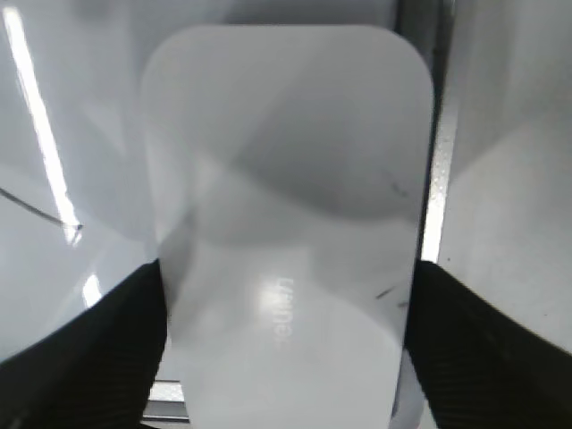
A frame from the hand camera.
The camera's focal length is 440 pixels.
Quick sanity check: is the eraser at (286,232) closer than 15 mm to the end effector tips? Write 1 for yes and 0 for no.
0
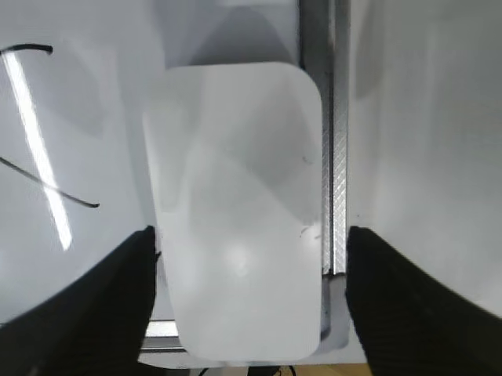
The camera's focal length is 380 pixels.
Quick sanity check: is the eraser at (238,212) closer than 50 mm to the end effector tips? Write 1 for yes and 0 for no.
1
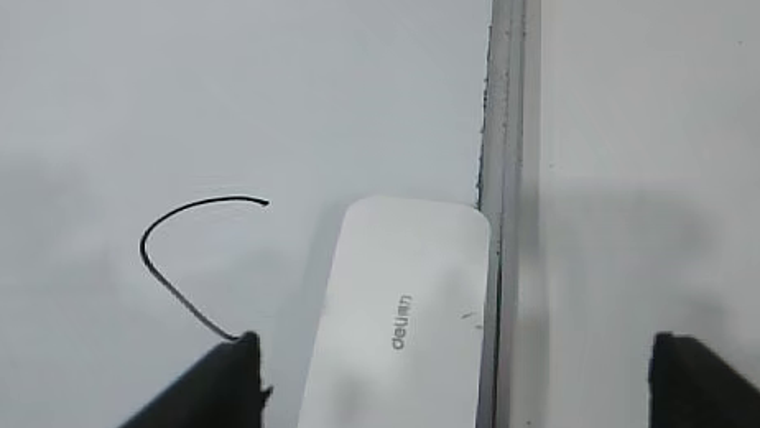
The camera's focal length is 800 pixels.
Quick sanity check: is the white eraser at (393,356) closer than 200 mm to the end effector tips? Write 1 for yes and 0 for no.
1
